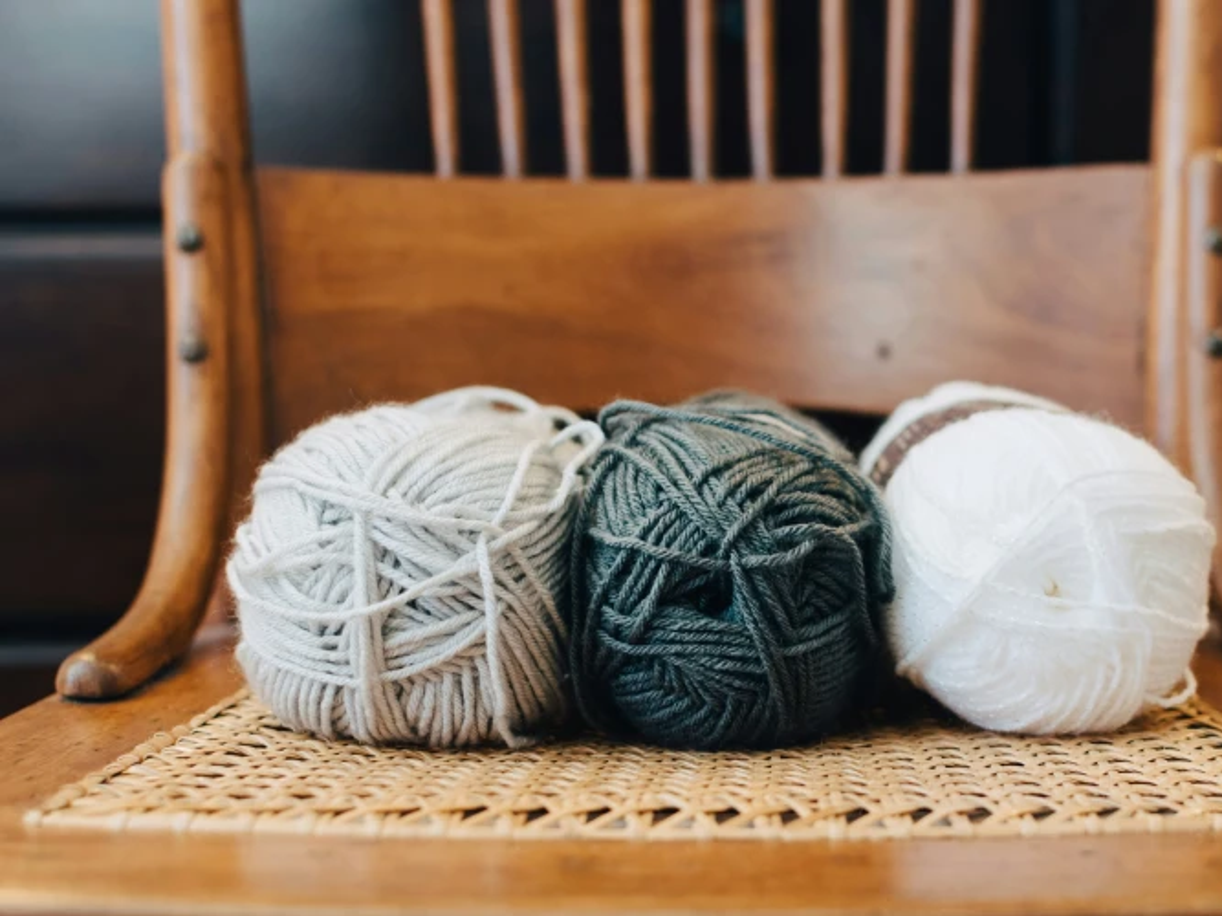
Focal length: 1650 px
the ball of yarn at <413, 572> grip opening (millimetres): 110
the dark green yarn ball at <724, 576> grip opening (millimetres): 93
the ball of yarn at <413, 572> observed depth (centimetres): 47.6
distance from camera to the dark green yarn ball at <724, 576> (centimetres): 47.8
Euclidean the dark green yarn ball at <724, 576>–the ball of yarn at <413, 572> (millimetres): 90
